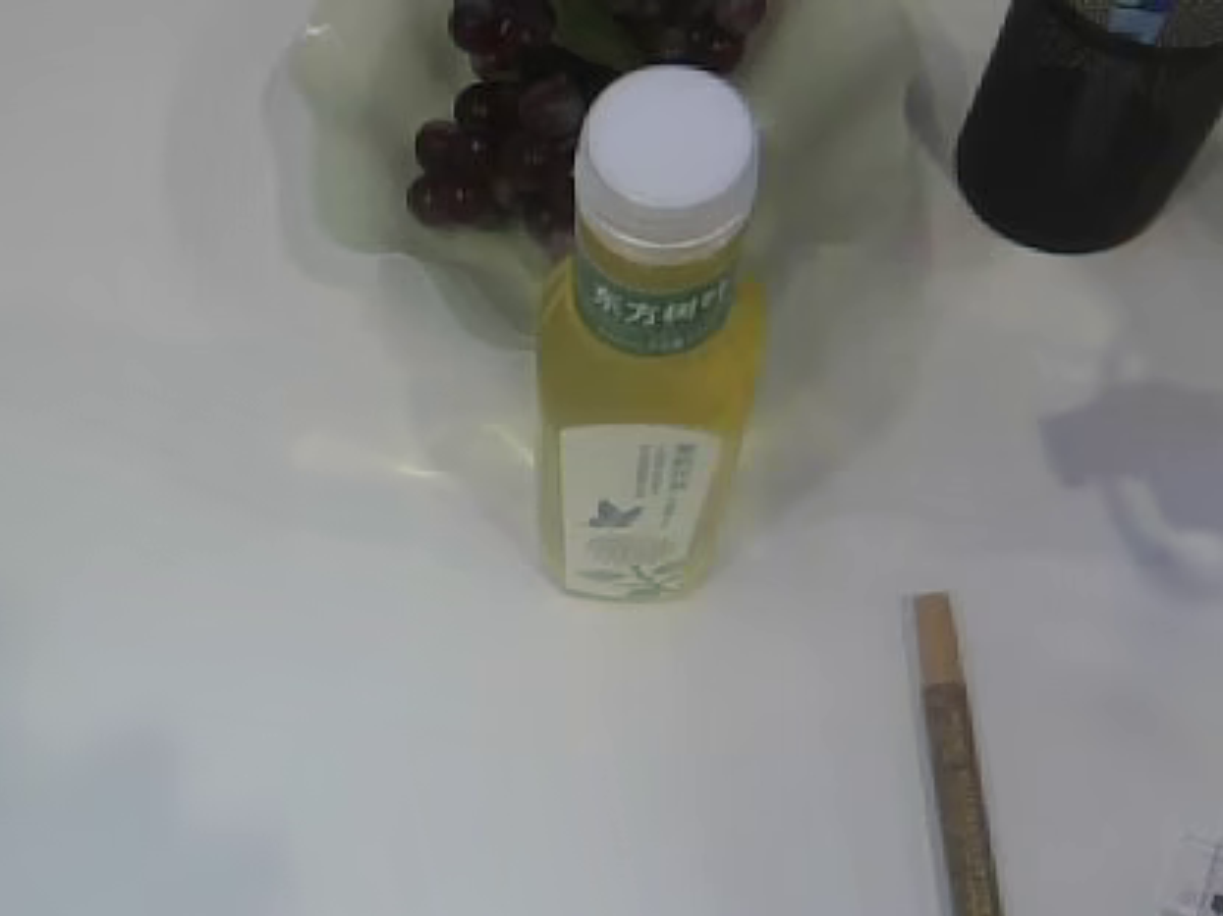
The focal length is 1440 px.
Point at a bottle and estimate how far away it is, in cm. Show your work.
Position in the image: (652, 337)
Opposite edges: (540, 320), (762, 348)
Span in the image = √((762 − 540)² + (348 − 320)²) = 224 px
Real span ≈ 5.8 cm
Depth = focal length × real span / span in the image = 1440 × 5.8 / 224 = 37.3 cm
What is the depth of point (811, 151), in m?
0.531
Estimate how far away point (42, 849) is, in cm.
47.8
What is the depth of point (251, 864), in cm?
47.2
